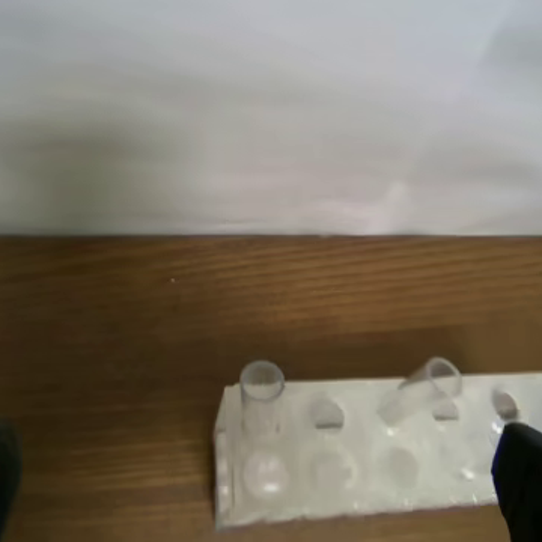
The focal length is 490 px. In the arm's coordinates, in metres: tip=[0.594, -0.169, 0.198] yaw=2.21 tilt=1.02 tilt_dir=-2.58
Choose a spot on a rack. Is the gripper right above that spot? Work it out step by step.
Rack: pixel (386, 461)
Where the gripper would land: (215, 512)
Error right in the image ≈ 0.071 m
Error up in the image ≈ 0.023 m
Image right, in the arm's axes = (cos(yaw), sin(yaw)) = (cos(2.21), sin(2.21)) = (-0.597, 0.803)
Image up, in the arm's axes = (-sin(yaw), cos(yaw)) = (-0.803, -0.597)
Move = error right * image right + error up * image up = 0.071 * (-0.597, 0.803) + 0.023 * (-0.803, -0.597) = (-0.061, 0.043) m
Goal = tip + move = (0.594, -0.169) + (-0.061, 0.043) = (0.533, -0.126) m
Distance to move = sqrt((-0.061)^2 + 0.043^2) = 0.075 m
Lined up (within 0.02 m)? 0.075 >= 0.02, so no
